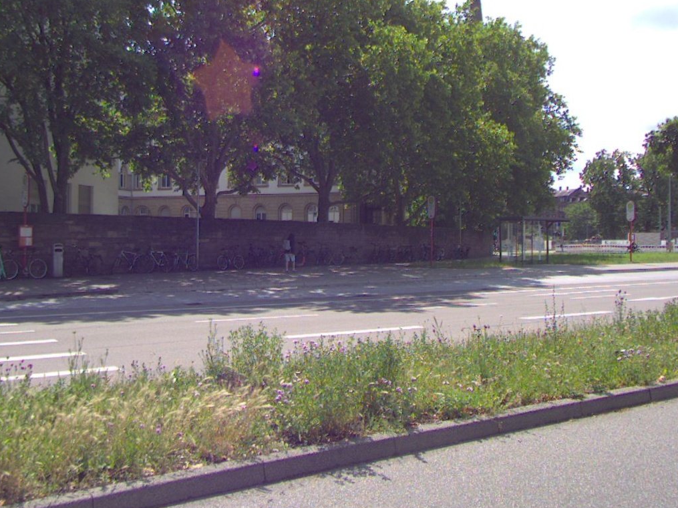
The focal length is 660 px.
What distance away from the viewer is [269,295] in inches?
720

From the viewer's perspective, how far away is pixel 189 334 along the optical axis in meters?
9.97

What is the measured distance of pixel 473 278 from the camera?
26.4m

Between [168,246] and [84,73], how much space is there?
7.51 m

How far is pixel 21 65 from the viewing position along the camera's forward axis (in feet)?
58.5

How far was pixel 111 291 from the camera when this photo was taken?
1826 cm

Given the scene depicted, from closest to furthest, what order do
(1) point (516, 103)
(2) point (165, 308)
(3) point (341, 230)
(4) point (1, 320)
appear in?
(4) point (1, 320) < (2) point (165, 308) < (3) point (341, 230) < (1) point (516, 103)

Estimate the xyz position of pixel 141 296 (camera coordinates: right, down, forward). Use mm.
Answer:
(-5432, 1120, 17636)

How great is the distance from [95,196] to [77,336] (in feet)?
95.0

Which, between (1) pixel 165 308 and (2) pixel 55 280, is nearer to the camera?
(1) pixel 165 308

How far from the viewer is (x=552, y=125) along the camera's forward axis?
155 ft

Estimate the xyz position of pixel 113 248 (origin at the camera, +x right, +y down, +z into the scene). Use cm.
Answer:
(-874, -19, 2464)

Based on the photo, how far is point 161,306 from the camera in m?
14.4

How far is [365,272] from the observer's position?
2582cm

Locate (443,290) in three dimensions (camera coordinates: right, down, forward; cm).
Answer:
(308, 104, 2060)

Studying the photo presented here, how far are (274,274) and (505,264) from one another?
13.9 m

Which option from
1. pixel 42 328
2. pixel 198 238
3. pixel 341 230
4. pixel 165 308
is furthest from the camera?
pixel 341 230

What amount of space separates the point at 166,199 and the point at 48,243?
2028 inches

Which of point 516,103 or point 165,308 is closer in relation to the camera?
point 165,308

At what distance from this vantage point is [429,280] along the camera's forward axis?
25293 mm

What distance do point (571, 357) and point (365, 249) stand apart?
106 feet

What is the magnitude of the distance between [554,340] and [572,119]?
166ft

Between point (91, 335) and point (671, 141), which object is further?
point (671, 141)
